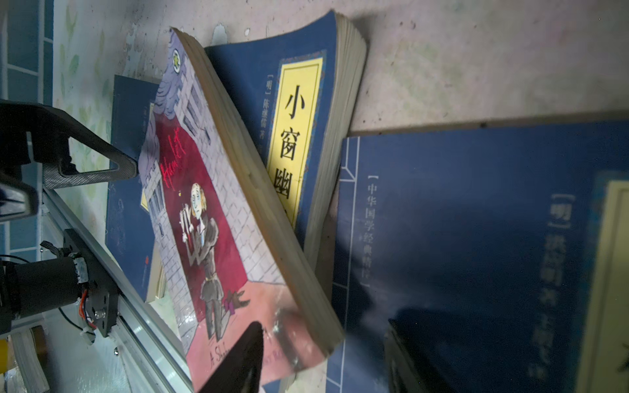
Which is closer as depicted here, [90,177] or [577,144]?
[577,144]

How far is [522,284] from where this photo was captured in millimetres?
74

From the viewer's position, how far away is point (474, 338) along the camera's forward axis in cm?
8.1

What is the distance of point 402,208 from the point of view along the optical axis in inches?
3.70

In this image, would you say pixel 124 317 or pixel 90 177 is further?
pixel 124 317

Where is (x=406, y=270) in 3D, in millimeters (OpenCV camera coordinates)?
(37, 26, 94)

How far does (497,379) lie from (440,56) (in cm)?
11.7

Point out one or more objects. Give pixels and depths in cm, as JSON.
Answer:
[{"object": "grey-and-red book", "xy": [210, 221], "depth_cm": 12.7}]

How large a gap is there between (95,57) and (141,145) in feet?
0.640

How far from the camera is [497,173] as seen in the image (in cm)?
7.7

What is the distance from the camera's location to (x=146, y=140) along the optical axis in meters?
0.180

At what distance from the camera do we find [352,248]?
0.107 meters

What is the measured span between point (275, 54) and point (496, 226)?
0.419ft

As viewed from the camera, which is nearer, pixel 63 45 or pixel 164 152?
pixel 164 152

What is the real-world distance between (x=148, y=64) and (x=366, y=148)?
0.246 m

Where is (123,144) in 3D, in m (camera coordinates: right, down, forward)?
(-0.201, -0.058, 0.226)

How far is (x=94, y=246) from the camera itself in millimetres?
319

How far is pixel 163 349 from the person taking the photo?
226 millimetres
